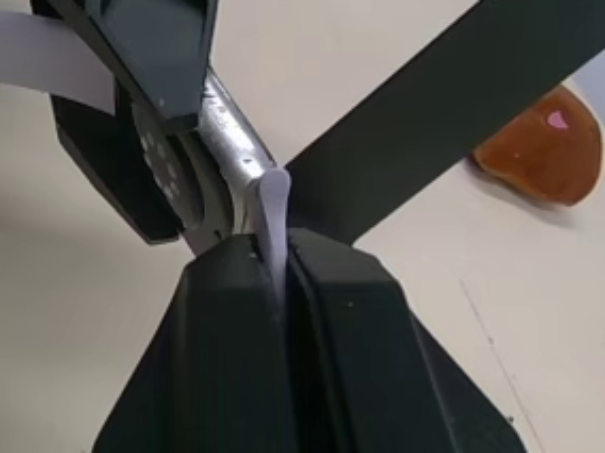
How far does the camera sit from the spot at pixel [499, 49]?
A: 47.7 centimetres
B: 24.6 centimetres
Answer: B: 24.6 centimetres
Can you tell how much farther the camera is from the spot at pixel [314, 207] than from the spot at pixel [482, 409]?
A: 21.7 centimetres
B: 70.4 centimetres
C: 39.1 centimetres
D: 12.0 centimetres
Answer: A: 21.7 centimetres
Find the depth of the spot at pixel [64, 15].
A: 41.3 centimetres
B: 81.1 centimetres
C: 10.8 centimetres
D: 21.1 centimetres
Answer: C: 10.8 centimetres
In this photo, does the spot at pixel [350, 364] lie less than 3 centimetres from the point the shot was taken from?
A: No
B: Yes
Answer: A: No
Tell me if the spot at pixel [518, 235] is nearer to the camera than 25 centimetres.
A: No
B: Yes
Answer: A: No
